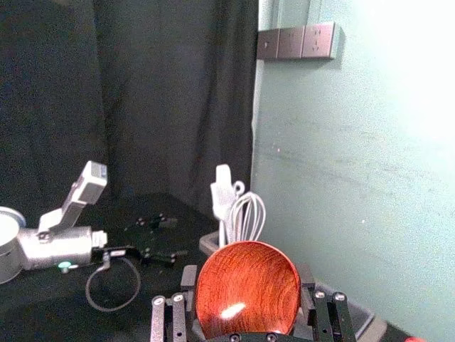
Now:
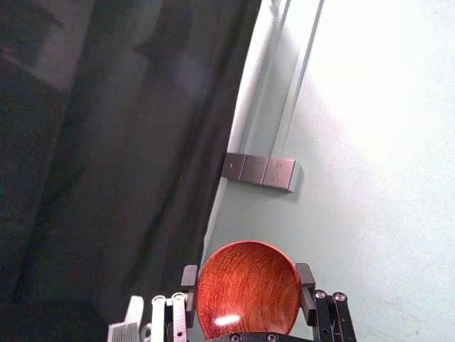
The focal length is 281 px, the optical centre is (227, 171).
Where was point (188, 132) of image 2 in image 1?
[215, 18]
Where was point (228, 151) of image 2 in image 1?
[260, 29]
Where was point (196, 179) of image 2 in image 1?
[233, 67]
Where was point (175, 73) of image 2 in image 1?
out of view
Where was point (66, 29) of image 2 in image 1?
out of view
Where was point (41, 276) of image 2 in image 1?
[125, 177]
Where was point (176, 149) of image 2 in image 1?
[208, 39]
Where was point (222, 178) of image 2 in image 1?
[259, 60]
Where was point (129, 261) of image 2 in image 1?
[190, 155]
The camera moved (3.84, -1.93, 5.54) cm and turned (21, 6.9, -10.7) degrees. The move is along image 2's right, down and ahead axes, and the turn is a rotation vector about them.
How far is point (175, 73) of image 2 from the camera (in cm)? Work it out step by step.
Same point in image 1: out of view, so can't triangulate
Depth by eye: about 84.4 cm
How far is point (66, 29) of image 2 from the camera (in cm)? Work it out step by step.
Same point in image 1: out of view, so can't triangulate
Depth by eye: about 68.2 cm
